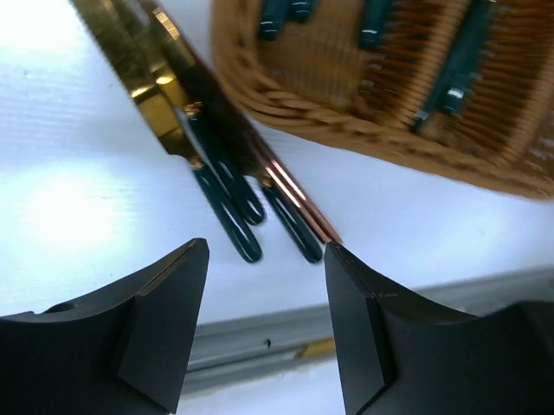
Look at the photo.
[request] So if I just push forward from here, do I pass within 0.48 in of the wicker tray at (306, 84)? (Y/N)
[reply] N
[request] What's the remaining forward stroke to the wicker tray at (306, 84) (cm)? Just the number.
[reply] 10.2
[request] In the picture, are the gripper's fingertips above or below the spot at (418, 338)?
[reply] above
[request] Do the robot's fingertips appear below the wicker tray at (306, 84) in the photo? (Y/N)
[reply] Y
